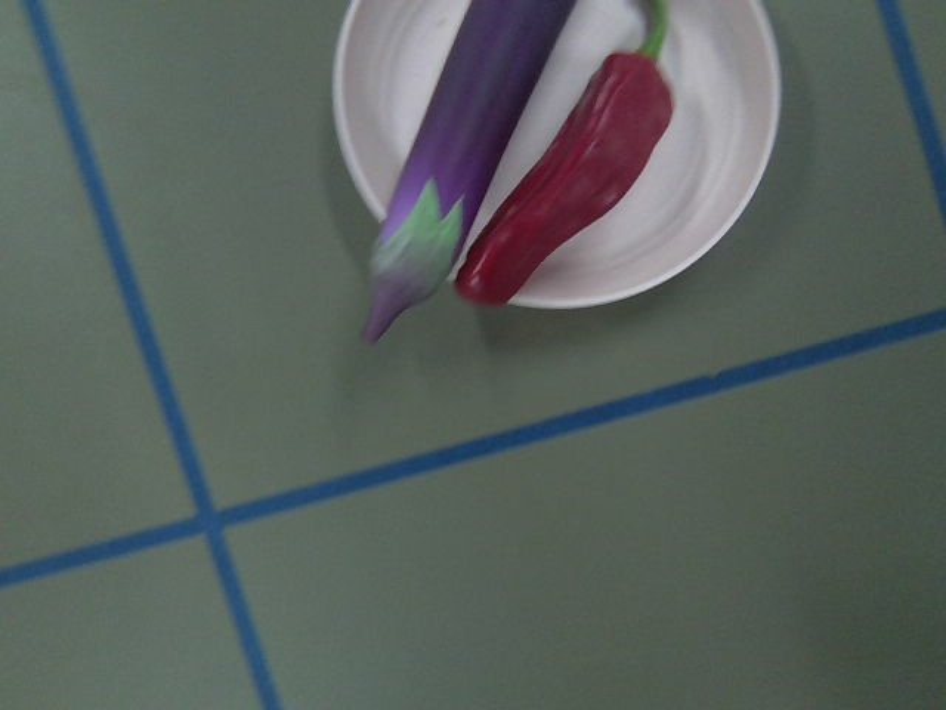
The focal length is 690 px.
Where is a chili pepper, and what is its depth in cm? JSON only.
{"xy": [599, 151], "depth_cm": 30.0}
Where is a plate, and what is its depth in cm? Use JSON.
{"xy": [698, 184], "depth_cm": 32.7}
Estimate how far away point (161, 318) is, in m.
0.35
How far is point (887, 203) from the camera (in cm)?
33.5
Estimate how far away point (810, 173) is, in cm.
33.5
